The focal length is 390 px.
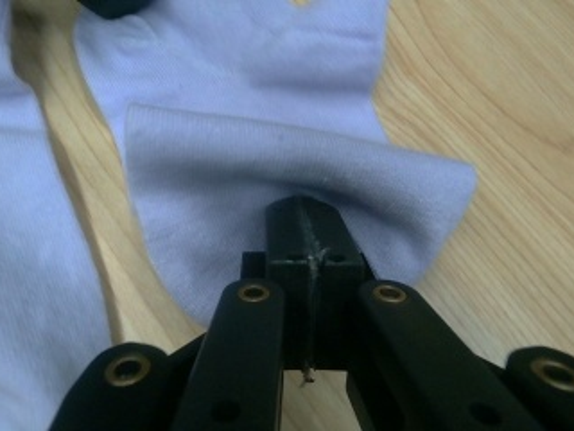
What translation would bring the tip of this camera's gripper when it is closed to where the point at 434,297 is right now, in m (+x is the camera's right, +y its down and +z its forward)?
(0.042, 0.017, 0.003)

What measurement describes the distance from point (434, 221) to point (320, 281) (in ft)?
0.118

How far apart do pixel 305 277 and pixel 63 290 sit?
6.4 centimetres

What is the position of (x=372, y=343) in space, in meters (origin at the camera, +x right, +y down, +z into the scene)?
(0.014, 0.021, 0.065)

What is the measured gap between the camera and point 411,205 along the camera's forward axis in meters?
0.092

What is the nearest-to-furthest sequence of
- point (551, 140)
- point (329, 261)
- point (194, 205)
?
point (329, 261)
point (194, 205)
point (551, 140)

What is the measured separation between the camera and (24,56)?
4.73 inches

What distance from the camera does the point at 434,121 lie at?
135mm

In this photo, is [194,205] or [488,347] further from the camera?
[488,347]

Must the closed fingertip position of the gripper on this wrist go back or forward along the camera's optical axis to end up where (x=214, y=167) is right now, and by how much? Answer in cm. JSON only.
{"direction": "back", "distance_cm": 2.0}

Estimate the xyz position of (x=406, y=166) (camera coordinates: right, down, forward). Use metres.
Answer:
(0.027, -0.011, 0.091)

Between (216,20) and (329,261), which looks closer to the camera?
(329,261)

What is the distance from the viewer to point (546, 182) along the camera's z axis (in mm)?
134

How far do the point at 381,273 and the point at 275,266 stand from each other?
0.114 feet

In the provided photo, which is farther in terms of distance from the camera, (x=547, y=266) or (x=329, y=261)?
(x=547, y=266)

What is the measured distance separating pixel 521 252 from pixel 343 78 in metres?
0.078

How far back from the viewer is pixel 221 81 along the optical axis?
0.417 feet

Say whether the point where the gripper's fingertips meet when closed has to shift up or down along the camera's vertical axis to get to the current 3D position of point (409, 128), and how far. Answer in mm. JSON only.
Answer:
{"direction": "up", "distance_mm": 35}

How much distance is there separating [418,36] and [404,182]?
8.2 centimetres

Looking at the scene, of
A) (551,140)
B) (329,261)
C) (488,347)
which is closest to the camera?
(329,261)

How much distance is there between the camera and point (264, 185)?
9.5cm

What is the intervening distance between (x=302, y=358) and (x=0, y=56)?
0.368 feet

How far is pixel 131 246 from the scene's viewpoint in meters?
0.107

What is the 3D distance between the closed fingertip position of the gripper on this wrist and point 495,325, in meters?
0.065

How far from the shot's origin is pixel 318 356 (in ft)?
0.255

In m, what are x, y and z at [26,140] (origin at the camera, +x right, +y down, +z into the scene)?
(-0.075, -0.021, 0.106)

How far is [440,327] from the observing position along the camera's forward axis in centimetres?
6.3
